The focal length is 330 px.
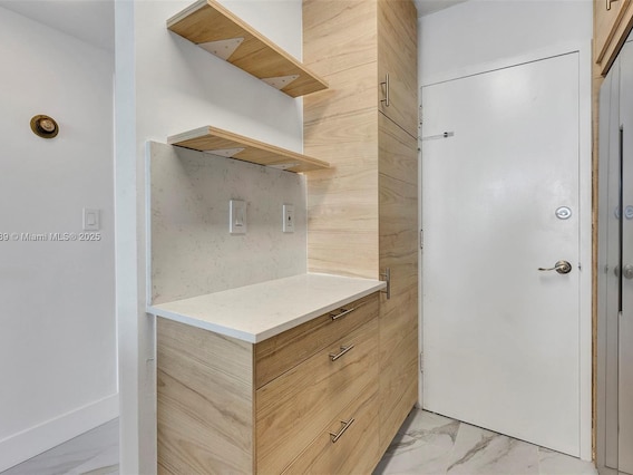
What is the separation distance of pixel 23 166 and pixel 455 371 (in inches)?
102

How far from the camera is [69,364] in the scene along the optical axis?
6.16ft

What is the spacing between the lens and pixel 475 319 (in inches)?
74.7

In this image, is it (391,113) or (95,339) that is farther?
(95,339)

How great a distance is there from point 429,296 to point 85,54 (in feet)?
8.16

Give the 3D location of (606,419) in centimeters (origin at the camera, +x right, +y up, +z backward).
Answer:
(118, -74, -137)

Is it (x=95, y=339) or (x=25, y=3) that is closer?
(x=25, y=3)

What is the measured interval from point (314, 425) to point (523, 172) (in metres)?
1.60

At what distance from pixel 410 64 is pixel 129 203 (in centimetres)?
166

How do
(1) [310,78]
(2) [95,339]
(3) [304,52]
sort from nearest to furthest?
(1) [310,78]
(3) [304,52]
(2) [95,339]

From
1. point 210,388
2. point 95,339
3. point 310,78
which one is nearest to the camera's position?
point 210,388

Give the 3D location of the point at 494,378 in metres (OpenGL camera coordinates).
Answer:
(0.99, -0.78, -1.86)

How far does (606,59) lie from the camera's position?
4.68ft

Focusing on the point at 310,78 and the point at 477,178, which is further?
the point at 477,178

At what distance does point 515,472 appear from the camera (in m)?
1.58

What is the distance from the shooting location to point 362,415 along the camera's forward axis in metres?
1.31

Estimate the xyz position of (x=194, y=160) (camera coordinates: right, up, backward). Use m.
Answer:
(-0.41, 0.26, -1.13)

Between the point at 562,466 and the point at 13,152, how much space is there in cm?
310

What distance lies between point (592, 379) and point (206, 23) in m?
2.25

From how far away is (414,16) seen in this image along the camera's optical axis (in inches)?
77.0

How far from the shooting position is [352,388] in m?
1.23

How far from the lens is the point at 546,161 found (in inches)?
67.0

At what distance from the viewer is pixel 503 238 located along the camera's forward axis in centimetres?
182
